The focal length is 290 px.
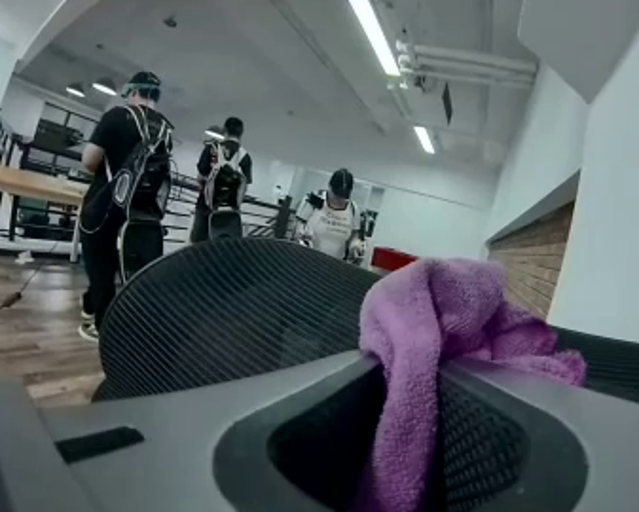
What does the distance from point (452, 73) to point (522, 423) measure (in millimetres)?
3113

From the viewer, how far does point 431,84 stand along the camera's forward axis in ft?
9.000

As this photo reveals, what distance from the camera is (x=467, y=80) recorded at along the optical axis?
223.6 cm

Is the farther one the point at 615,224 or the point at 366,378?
the point at 615,224

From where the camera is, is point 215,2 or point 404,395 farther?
point 215,2

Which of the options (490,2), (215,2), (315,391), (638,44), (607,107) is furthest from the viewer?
(215,2)

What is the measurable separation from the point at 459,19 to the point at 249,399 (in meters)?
3.072

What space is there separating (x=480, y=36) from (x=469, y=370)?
10.246 feet

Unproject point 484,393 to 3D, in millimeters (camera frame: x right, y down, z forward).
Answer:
(45, 42, 71)

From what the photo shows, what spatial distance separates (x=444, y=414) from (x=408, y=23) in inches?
129.71

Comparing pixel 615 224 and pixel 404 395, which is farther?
pixel 615 224

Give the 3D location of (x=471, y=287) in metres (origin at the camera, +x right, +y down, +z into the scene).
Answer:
(0.056, 0.013, 0.098)

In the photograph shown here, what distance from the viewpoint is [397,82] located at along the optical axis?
2.881 metres

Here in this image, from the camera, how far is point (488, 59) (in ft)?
6.018

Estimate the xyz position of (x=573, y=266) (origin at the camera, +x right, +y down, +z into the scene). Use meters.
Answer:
(0.385, 0.029, 0.328)

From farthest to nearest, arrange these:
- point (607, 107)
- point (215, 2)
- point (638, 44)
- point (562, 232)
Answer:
point (215, 2)
point (562, 232)
point (607, 107)
point (638, 44)

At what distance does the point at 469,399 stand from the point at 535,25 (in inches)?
24.32

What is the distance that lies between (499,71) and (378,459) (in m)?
2.899

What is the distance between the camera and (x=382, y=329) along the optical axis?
0.337 ft

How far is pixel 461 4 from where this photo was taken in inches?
65.89

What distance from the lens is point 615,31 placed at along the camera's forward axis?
0.562 feet

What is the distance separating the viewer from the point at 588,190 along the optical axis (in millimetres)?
310

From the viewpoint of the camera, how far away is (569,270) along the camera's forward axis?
1.121 feet
